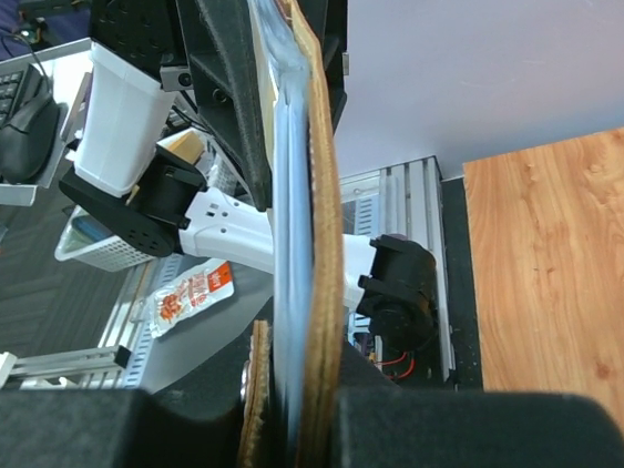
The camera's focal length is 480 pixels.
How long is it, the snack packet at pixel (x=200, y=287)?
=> About 15.5 centimeters.
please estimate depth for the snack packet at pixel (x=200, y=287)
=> About 78.2 centimeters.
